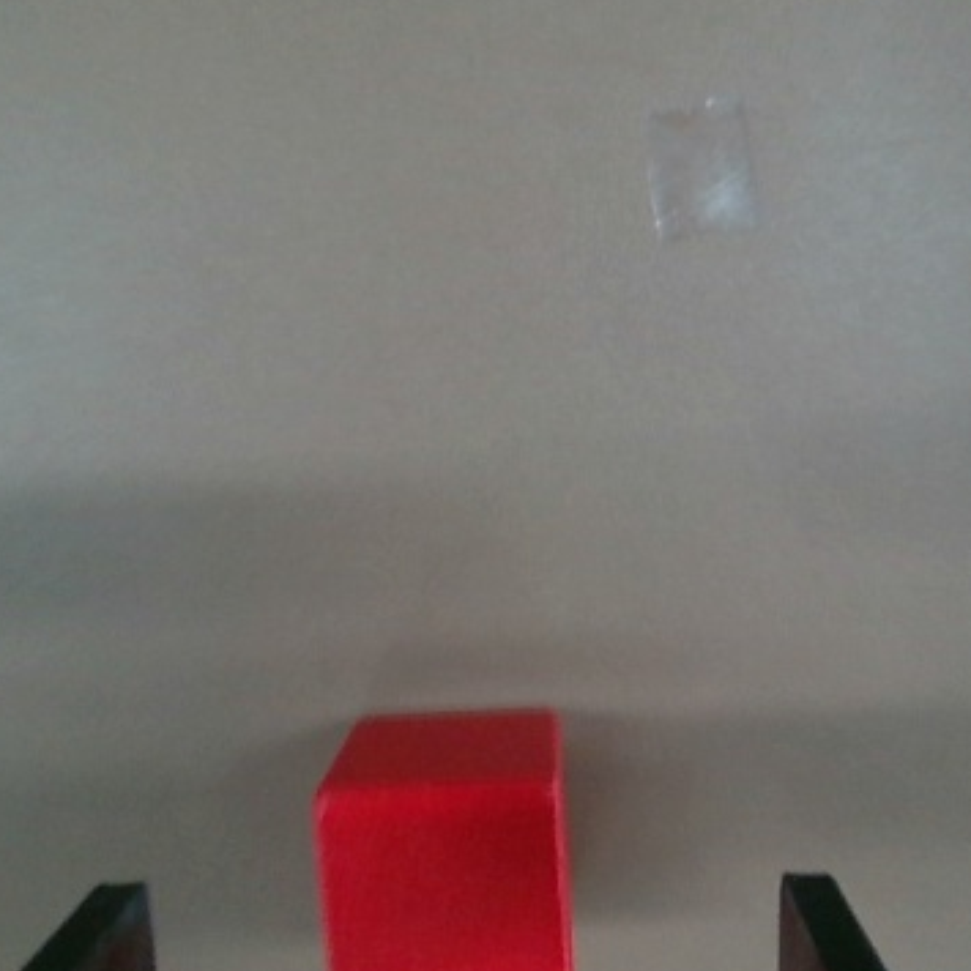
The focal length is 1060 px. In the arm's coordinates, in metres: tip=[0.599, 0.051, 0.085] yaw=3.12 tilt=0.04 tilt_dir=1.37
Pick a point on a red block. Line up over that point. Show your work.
Red block: pixel (441, 813)
Spot straight below the gripper: (489, 783)
Gap right in the picture ~ -0.010 m
Gap up in the picture ~ -0.004 m
Picture right, in the arm's axes = (cos(yaw), sin(yaw)) = (cos(3.12), sin(3.12)) = (-1.000, 0.022)
Picture up, in the arm's axes = (-sin(yaw), cos(yaw)) = (-0.022, -1.000)
Move = gap right * picture right + gap up * picture up = -0.010 * (-1.000, 0.022) + (-0.004) * (-0.022, -1.000) = (0.010, 0.004) m
New position = tip + move = (0.599, 0.051) + (0.010, 0.004) = (0.609, 0.055) m
Distance to move = sqrt(0.010**2 + 0.004**2) = 0.011 m
Already lined up (within 0.02 m)? 0.011 < 0.02, so yes
